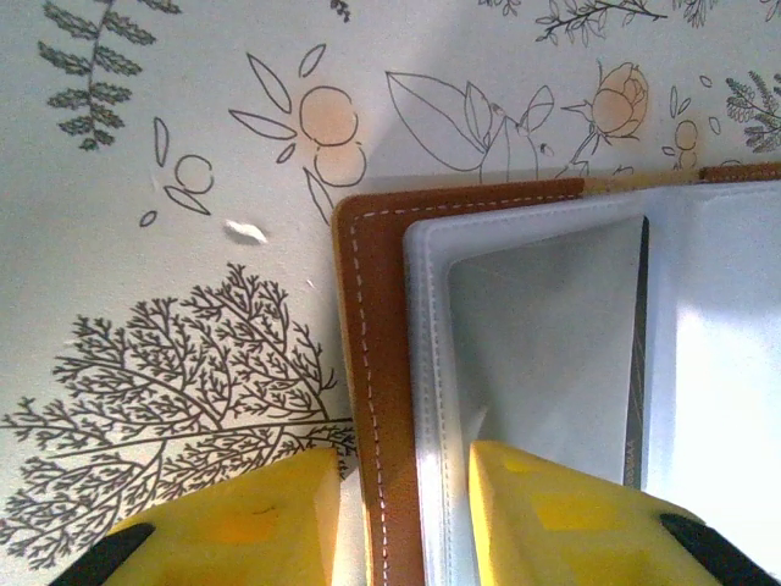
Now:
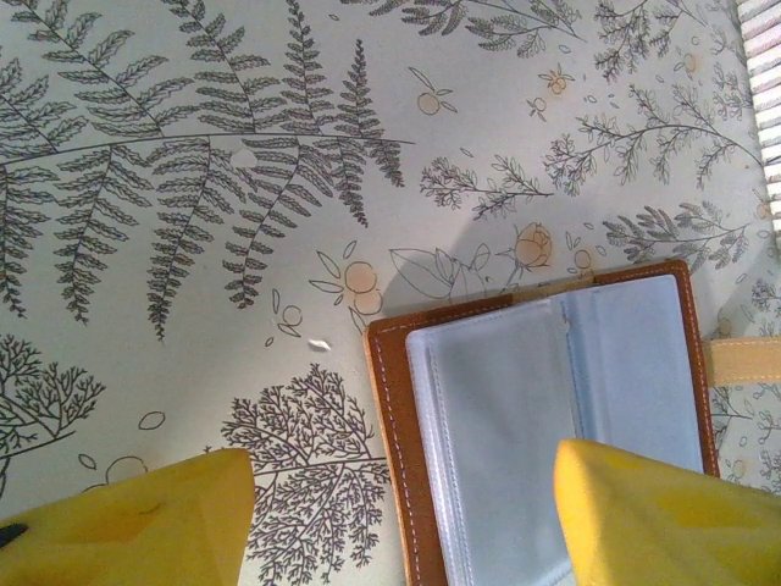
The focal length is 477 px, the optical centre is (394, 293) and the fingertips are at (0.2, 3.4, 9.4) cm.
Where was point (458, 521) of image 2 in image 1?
[446, 516]
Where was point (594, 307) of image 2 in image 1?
[698, 217]
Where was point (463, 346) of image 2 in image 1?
[493, 256]
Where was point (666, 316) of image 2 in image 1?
out of view
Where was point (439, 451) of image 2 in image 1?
[438, 420]
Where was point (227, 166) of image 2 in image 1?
out of view
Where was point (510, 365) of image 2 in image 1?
[565, 294]
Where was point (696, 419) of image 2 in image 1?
out of view
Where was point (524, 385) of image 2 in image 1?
[579, 327]
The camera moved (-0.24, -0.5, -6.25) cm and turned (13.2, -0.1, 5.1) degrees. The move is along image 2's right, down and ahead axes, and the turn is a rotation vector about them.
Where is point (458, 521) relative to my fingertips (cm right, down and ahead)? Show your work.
Same point in image 1: (446, 516)
Lens distortion: small
Without the rotation = (446, 516) rotated by (-13.2, 0.1, -5.1) degrees = (483, 662)
Disparity in y = 662 - 521 = 141 px
Pixels from centre = 662 - 293 = 369 px
Depth = (focal length * move down - pixels from centre * move ahead) / disparity = (477 * (-0.5) - 369 * (-6.25)) / 141 = (-238.5 - (-2306.25)) / 141 = 2067.75 / 141 = 14.7 cm
Right of the camera = (x - centre x) * depth / focal length = (458 - 394) * 14.7 / 477 = 2.0 cm
Down from the camera = (y - centre y) * depth / focal length = (521 - 293) * 14.7 / 477 = 7.0 cm
From the fingertips = (right, down, depth) - fingertips = (2.0, 7.0, 14.7) - (0.2, 3.4, 9.4) = (1.8, 3.6, 5.3) cm
Would closing now pinch that exact spot? no
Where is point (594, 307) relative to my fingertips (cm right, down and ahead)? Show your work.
Same point in image 1: (698, 217)
Lens distortion: small
Without the rotation = (698, 217) rotated by (-13.2, 0.1, -5.1) degrees = (691, 301)
Disparity in x = 691 - 594 = 97 px
Pixels from centre = 691 - 394 = 297 px
Depth = (focal length * move right - pixels from centre * move ahead) / disparity = (477 * (-0.24) - 297 * (-6.25)) / 97 = (-114.48 - (-1856.25)) / 97 = 1741.77 / 97 = 18.0 cm
Right of the camera = (x - centre x) * depth / focal length = (594 - 394) * 18.0 / 477 = 7.5 cm
Down from the camera = (y - centre y) * depth / focal length = (307 - 293) * 18.0 / 477 = 0.5 cm
From the fingertips = (right, down, depth) - fingertips = (7.5, 0.5, 18.0) - (0.2, 3.4, 9.4) = (7.3, -2.9, 8.6) cm
Would closing now pinch that exact spot? no
